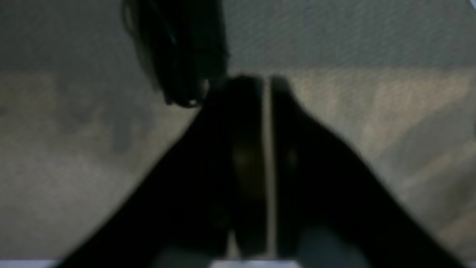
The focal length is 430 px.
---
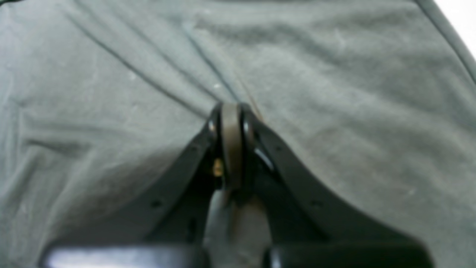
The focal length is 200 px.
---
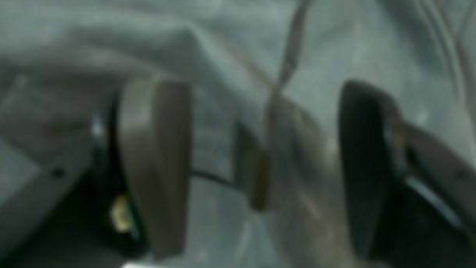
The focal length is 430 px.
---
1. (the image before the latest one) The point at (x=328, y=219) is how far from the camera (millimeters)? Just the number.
52
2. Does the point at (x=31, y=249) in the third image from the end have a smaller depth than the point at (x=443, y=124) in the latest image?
no
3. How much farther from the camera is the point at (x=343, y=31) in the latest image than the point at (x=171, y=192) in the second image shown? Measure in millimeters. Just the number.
79
